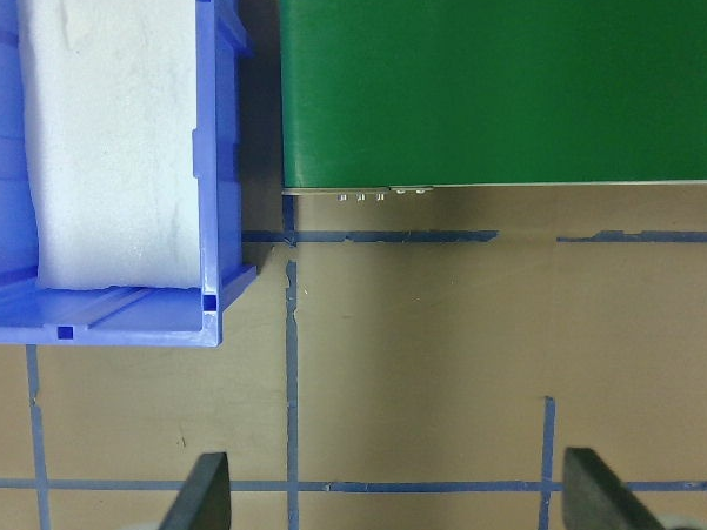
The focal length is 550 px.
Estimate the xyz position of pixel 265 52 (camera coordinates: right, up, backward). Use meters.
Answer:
(-0.075, 0.181, -0.463)

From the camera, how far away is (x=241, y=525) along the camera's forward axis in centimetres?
52.2

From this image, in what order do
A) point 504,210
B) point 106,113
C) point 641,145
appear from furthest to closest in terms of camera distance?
point 504,210 → point 106,113 → point 641,145

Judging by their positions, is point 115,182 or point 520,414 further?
point 520,414

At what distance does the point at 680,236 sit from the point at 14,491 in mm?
663

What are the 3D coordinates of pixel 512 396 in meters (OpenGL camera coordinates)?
(0.147, -0.122, -0.507)

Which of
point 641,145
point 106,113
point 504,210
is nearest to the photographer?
point 641,145

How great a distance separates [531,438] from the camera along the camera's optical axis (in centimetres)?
51.3

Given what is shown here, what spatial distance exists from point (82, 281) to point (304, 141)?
0.731 ft

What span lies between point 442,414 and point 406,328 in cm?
8.9

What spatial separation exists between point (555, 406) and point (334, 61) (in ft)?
1.188

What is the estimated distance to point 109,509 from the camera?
0.519 meters

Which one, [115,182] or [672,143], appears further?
[115,182]

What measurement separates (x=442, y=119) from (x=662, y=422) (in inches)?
14.05

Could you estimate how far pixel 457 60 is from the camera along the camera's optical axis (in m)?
0.397

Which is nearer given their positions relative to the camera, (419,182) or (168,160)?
(419,182)

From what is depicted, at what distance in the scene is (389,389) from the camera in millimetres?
505

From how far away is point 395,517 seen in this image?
0.522 meters

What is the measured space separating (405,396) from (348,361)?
0.205 ft

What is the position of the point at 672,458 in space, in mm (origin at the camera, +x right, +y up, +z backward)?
(302, -184, -517)

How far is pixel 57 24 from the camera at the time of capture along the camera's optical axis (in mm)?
431

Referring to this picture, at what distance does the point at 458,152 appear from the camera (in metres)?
0.405

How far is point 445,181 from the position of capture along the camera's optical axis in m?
0.407
